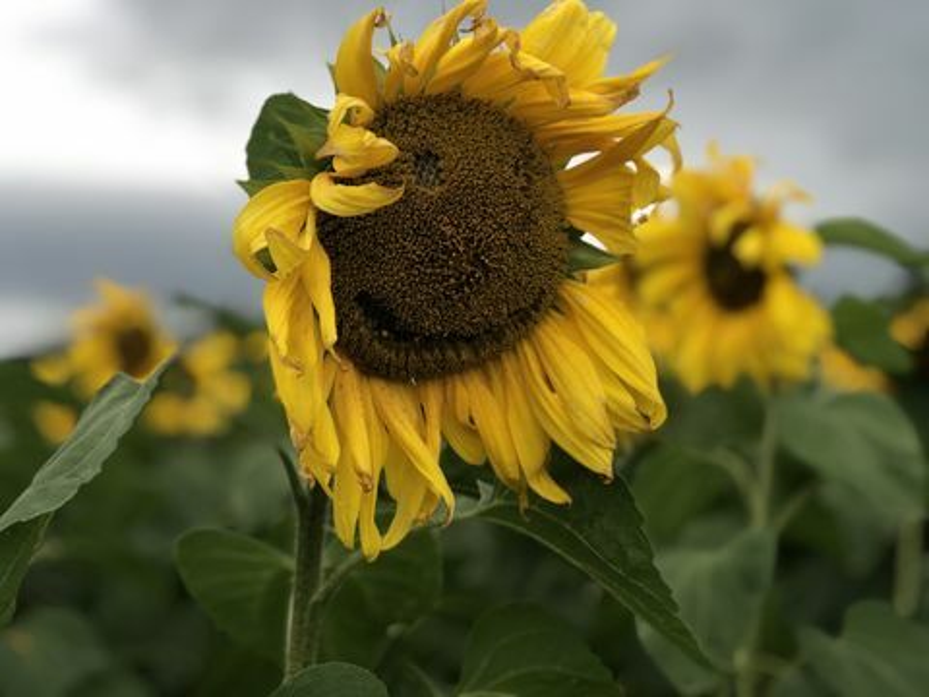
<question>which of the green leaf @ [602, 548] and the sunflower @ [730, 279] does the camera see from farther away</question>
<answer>The sunflower.</answer>
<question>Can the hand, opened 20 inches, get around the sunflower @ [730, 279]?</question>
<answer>Yes.</answer>
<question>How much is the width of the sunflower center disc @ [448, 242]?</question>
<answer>Roughly 4.5 inches.</answer>
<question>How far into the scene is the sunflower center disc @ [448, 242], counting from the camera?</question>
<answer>Roughly 40.9 inches.</answer>
